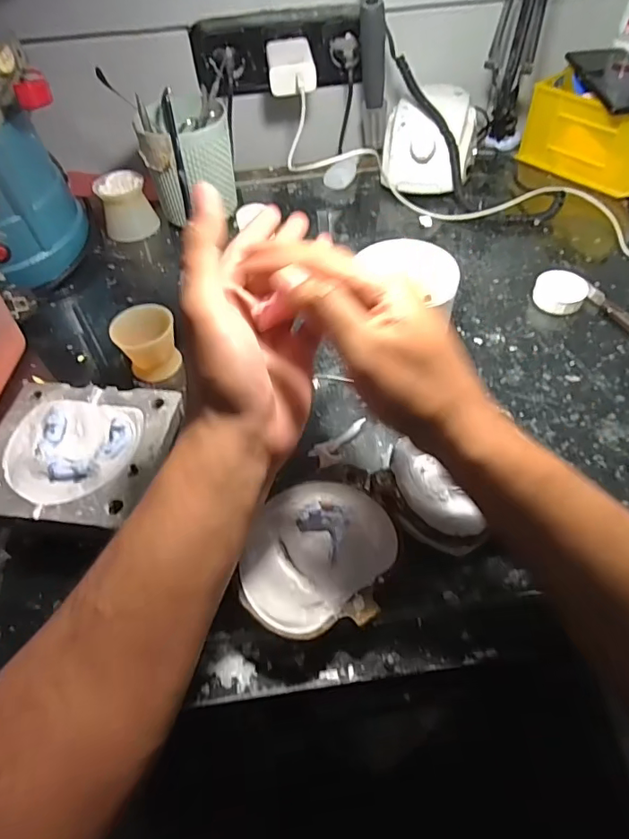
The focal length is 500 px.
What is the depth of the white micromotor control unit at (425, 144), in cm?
61.3
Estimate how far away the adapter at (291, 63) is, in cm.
58.2
